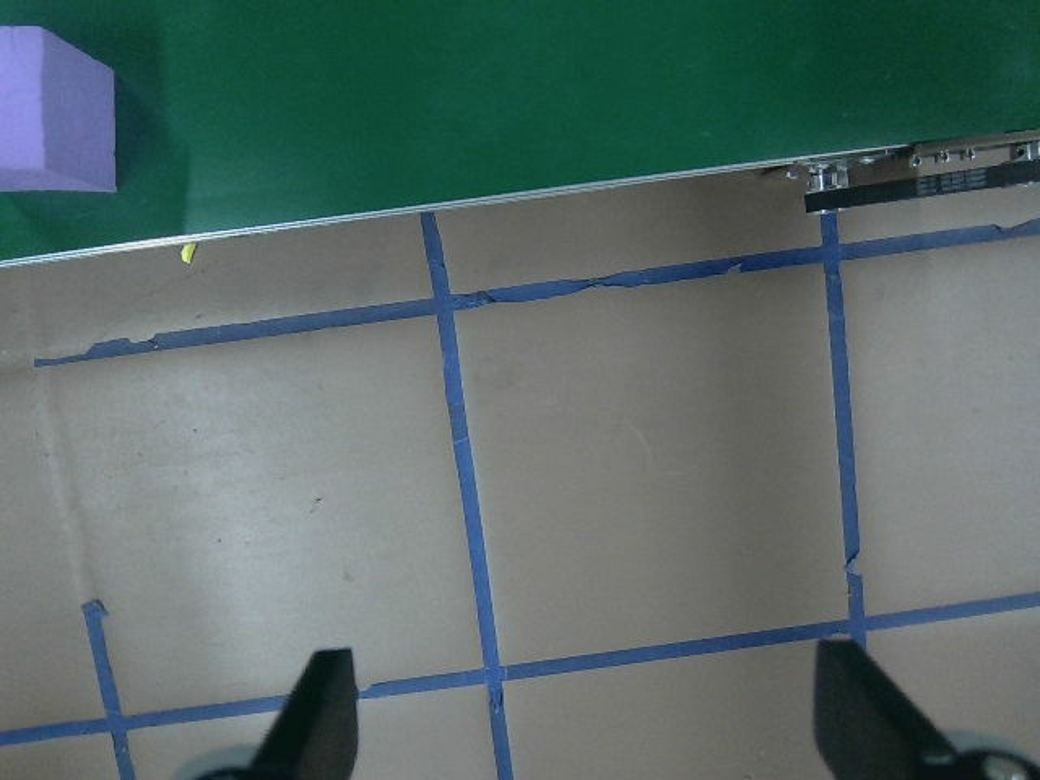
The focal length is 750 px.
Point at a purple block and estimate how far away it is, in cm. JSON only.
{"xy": [57, 112], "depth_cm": 32.6}
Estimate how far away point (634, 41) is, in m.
0.37
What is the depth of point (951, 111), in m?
0.38
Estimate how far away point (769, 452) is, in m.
0.47
